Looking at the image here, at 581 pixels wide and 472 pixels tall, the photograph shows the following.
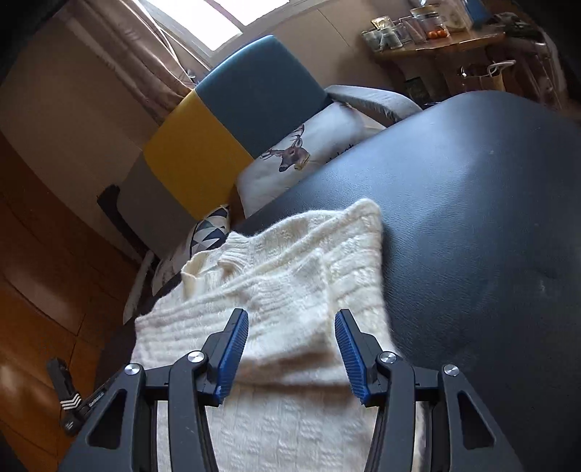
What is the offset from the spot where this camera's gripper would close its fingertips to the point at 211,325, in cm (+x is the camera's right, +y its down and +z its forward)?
(-8.9, 4.5, 11.1)

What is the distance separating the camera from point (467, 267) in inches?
5.32

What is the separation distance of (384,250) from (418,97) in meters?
1.163

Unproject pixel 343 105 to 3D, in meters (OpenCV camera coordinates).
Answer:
(0.188, -0.507, 0.624)

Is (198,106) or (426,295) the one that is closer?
(426,295)

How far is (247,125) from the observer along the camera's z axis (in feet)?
2.459

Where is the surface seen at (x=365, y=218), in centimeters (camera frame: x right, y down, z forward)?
(7.2, -3.4, 19.9)

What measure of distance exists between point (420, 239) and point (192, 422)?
8.09 inches

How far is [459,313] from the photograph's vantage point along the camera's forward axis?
12.3 centimetres

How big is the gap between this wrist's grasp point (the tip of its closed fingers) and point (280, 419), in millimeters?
101

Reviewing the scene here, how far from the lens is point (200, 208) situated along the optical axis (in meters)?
0.927

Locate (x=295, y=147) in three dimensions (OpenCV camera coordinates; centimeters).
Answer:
(2.1, -33.7, 65.0)

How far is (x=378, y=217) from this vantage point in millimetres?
198

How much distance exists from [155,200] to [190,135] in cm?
34.5

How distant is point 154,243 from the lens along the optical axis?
101.6 centimetres

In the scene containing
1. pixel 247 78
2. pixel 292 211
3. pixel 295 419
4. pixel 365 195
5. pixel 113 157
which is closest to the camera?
pixel 295 419

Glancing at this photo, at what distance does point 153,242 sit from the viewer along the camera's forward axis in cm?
101.3

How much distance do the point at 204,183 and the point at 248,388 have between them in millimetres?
863

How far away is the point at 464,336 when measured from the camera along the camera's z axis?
11.2cm

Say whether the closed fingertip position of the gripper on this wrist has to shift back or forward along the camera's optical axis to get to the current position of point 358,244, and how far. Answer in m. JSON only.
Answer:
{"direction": "forward", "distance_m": 0.060}

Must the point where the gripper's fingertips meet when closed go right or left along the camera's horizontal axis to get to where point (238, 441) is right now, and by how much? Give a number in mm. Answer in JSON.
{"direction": "left", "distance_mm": 48}

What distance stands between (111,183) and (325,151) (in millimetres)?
1219

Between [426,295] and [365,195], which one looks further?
[365,195]

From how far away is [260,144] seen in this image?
792 millimetres

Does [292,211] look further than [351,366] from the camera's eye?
Yes

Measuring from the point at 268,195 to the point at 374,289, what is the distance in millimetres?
566

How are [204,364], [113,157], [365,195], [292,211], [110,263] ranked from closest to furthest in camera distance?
[204,364]
[365,195]
[292,211]
[113,157]
[110,263]
